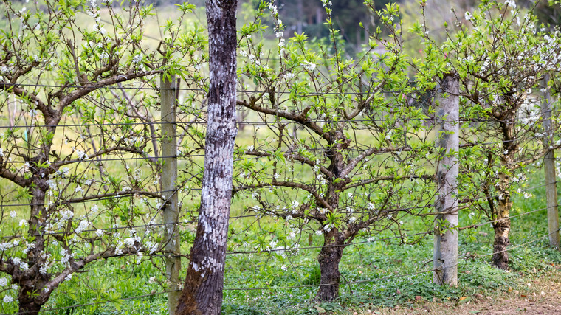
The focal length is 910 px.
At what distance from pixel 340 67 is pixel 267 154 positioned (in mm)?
1030

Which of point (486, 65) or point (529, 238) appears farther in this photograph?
point (529, 238)

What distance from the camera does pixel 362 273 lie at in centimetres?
1179

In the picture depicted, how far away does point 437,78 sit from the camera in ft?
29.2

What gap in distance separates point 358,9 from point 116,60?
4405 centimetres

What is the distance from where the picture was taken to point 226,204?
257 inches

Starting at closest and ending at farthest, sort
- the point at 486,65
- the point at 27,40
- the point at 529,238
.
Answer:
the point at 27,40 → the point at 486,65 → the point at 529,238

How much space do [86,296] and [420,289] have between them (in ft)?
11.6

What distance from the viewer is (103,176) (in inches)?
318

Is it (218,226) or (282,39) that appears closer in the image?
(218,226)

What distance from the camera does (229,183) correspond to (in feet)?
21.3

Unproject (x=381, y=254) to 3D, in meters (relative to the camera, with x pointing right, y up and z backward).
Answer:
(1.53, -1.47, -13.69)

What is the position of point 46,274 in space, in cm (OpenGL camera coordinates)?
(-183, -92, -707)

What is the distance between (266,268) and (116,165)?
14.4 m

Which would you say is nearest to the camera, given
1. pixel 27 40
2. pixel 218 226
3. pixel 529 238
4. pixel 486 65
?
pixel 218 226

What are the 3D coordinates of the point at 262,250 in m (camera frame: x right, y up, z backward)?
(-0.15, -0.75, -7.28)

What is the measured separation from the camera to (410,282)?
9533mm

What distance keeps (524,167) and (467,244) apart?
11.1 ft

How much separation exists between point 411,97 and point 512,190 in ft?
5.23

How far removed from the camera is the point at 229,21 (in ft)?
21.0

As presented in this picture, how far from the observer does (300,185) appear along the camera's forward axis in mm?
8102

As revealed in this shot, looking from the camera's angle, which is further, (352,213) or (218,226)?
(352,213)

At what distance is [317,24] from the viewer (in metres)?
52.9
